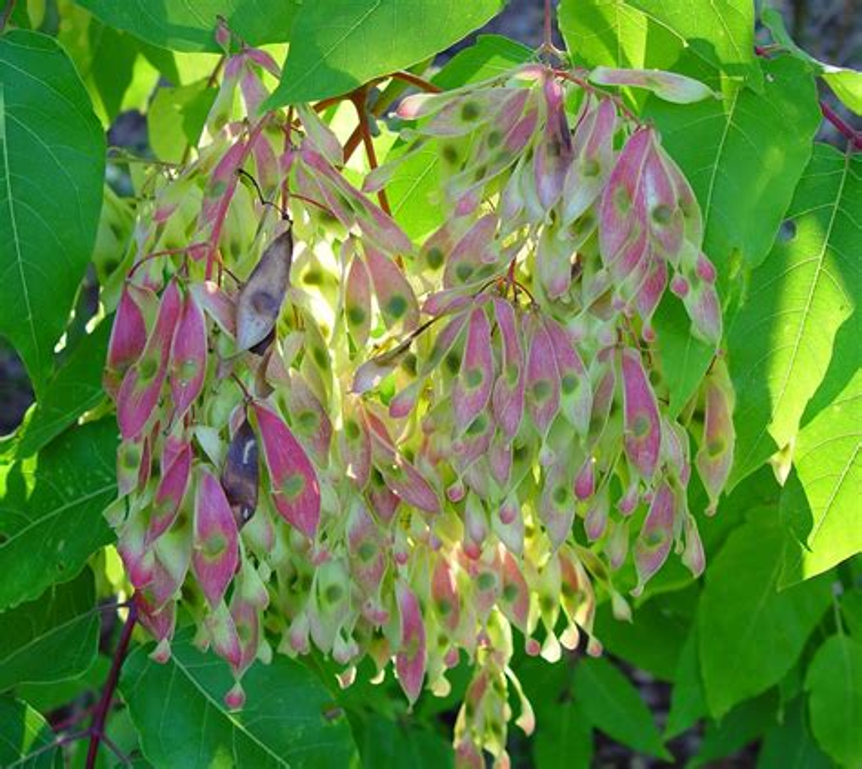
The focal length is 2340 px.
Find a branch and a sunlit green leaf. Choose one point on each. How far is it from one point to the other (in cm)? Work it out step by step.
Branch: pixel (824, 108), depth ~ 68.3 cm
Sunlit green leaf: pixel (751, 615), depth ~ 84.0 cm
Gap across the image ~ 16.4 cm
Depth gap = 84.0 - 68.3 = 15.7 cm
Distance = sqrt(gap across the image**2 + depth gap**2) = sqrt(16.4**2 + 15.7**2) = 22.7 cm
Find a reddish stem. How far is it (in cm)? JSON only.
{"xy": [230, 197], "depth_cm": 58.3}
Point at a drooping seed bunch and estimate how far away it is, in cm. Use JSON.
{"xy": [411, 388], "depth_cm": 59.4}
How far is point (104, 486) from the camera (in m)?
0.716
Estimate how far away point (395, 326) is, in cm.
59.8
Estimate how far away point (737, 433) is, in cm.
64.4
